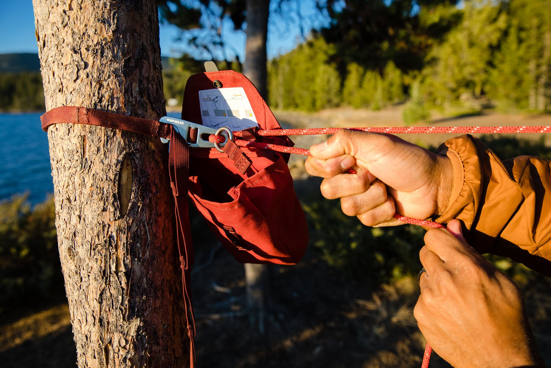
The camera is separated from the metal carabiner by 0.369 meters.
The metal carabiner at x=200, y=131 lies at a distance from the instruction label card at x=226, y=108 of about 0.047 meters.
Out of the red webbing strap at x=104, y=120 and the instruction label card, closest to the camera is the red webbing strap.
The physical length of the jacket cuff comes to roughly 0.098 meters.
